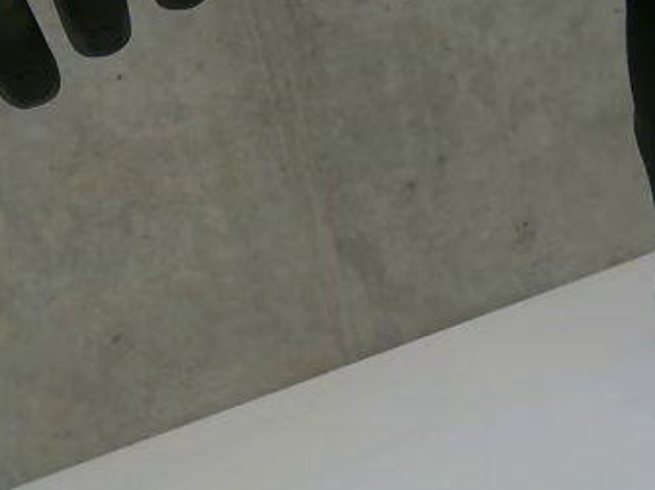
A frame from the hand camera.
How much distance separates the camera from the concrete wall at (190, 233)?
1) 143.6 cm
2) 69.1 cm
2)
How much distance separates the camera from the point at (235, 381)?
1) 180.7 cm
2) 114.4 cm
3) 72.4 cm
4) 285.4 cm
3)
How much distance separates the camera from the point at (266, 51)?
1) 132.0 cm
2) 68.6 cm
2)
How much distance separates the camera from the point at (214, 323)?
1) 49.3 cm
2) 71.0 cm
2)
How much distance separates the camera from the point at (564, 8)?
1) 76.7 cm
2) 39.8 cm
1)
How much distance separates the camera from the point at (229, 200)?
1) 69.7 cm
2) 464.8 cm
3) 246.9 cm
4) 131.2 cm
1)
